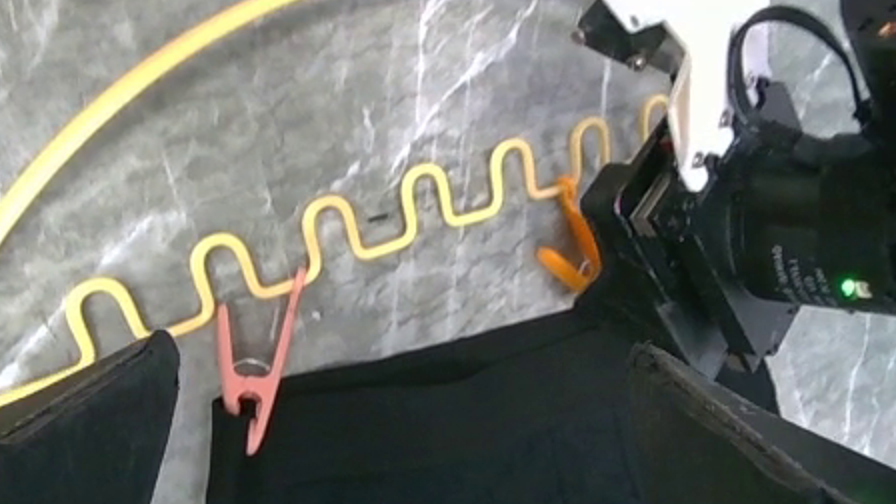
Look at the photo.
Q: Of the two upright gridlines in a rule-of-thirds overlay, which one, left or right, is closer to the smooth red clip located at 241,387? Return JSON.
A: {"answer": "left"}
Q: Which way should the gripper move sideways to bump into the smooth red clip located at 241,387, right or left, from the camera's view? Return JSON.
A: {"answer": "left"}
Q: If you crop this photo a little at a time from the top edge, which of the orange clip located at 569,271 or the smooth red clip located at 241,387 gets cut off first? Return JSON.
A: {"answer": "the orange clip"}
